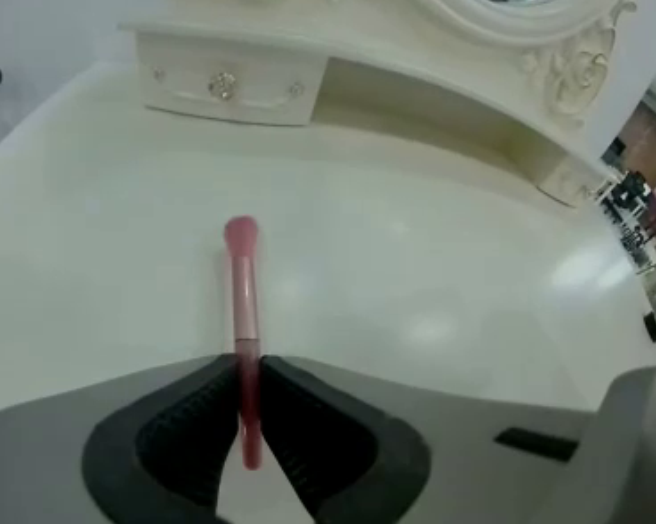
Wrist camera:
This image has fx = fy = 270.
From the viewpoint of this photo, the tabletop at (x=441, y=289) is 203mm away.
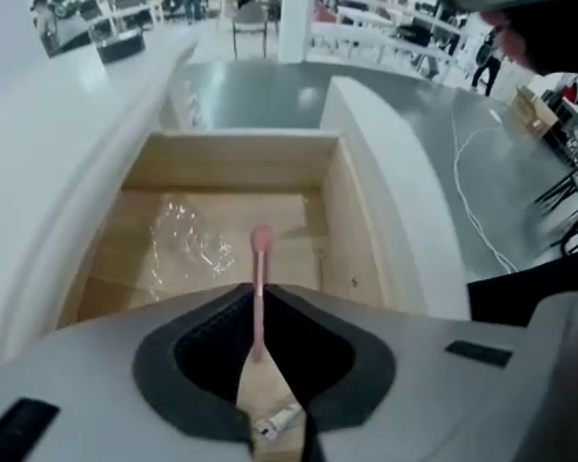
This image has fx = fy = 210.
From the viewpoint of this photo, point (x=373, y=143) is 141mm away.
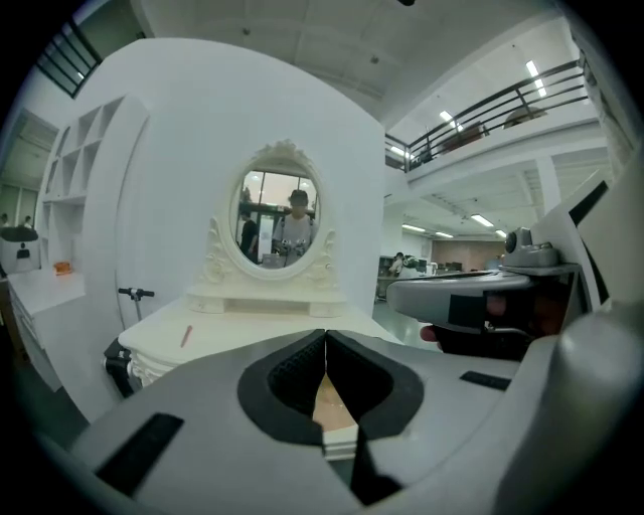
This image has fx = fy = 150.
From the viewpoint of this photo, point (x=273, y=222) is 741mm away.
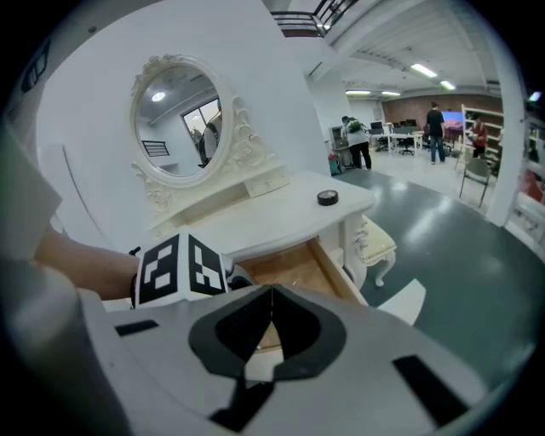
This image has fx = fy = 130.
From the viewpoint of this photo, the small round black compact at (x=328, y=198) is 266mm away.
